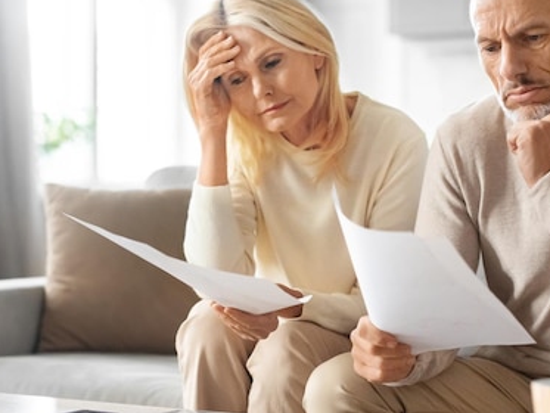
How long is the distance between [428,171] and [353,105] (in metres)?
0.37

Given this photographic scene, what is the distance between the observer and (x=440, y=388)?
1.74 meters

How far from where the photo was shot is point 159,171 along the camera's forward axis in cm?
304

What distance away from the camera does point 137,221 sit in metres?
2.83

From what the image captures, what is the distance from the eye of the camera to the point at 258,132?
2207 mm

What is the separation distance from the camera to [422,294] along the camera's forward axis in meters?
1.36

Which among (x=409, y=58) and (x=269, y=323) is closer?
(x=269, y=323)

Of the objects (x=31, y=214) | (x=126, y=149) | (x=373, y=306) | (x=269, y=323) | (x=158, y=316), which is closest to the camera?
(x=373, y=306)

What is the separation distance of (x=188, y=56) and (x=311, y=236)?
0.42m

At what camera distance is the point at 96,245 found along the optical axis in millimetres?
2864

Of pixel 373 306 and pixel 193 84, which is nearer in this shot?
pixel 373 306

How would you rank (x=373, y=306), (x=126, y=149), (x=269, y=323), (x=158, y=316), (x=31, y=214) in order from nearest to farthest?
(x=373, y=306), (x=269, y=323), (x=158, y=316), (x=31, y=214), (x=126, y=149)

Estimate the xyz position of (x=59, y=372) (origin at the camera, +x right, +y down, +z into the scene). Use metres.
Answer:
(-0.45, 0.35, 2.53)

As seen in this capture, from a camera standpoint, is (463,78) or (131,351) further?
(463,78)

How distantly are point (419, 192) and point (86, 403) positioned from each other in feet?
2.44

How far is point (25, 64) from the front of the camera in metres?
3.80

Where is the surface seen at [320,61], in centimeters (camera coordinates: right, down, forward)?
(8, -27, 218)

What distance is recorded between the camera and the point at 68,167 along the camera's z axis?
436 cm

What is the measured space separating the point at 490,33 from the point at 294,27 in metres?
0.52

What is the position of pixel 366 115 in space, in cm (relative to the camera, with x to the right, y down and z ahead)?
(17, -17, 217)

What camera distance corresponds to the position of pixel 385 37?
5363mm

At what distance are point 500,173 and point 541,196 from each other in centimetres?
25

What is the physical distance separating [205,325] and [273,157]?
37 centimetres
